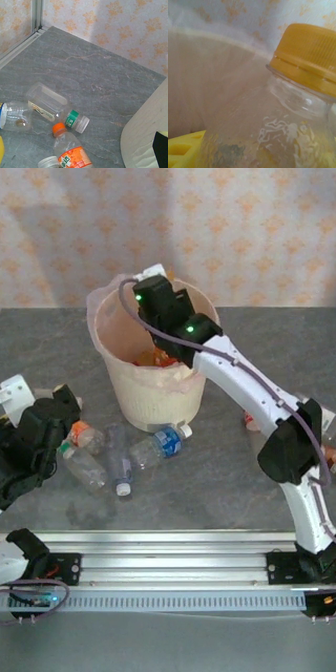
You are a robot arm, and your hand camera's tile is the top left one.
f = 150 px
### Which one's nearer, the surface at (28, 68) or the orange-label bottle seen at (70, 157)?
Going with the orange-label bottle seen at (70, 157).

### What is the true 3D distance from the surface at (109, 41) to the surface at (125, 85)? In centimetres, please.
Just about 19.8cm.

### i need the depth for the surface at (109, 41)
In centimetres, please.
Depth: 61.8cm.

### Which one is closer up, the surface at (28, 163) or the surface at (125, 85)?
The surface at (28, 163), I think.

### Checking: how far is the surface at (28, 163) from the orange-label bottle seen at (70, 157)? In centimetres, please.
Estimated: 9.5cm.

